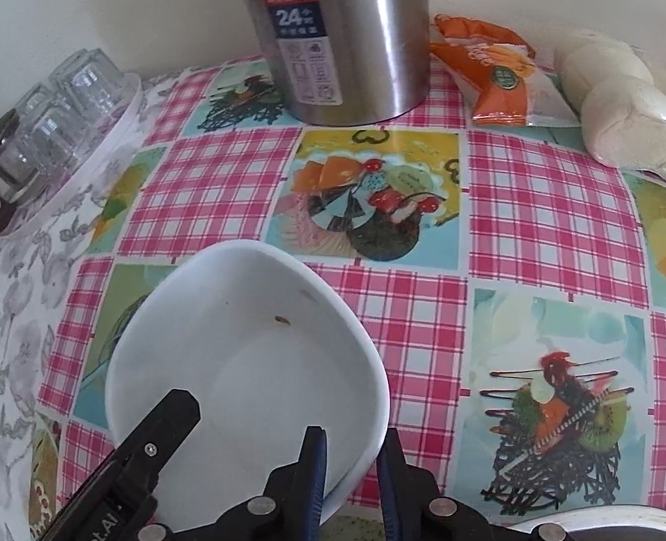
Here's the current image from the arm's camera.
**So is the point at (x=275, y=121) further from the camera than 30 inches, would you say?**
no

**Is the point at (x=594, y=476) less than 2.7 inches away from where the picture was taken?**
no

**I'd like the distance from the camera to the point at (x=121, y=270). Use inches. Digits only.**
9.4

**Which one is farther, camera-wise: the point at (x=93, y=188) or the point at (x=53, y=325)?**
point at (x=93, y=188)

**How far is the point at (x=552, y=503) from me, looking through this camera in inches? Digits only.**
4.9

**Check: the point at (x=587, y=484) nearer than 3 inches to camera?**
no

